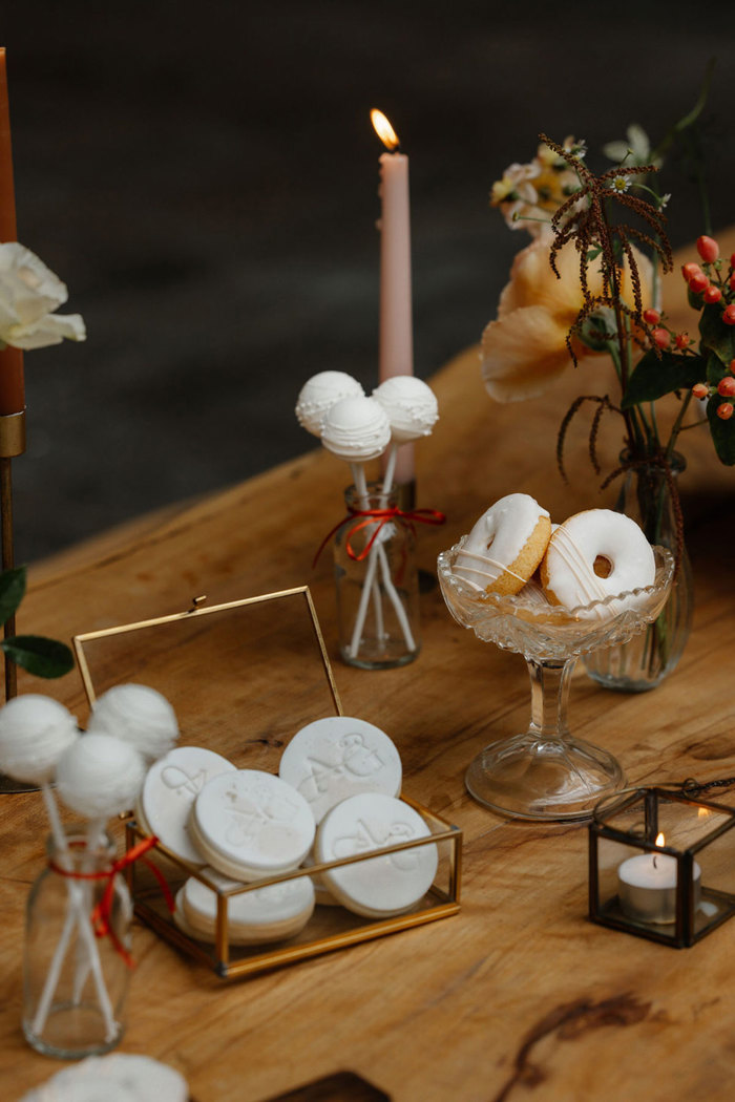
**Please identify which of the glass footed compote dish and the white iced biscuit at [248, 908] is nearest the camera.**
the white iced biscuit

**How much distance separates the camera from the brass framed glass box at [249, 725], in m? Round it.**
about 1.06 meters

**What distance is the pink taper candle at [394, 271] from the camera at, in m? Round it.**
about 1.27 meters

**Which one is more distant from the lens: point [297, 505] or the glass vase at [675, 611]?**
point [297, 505]

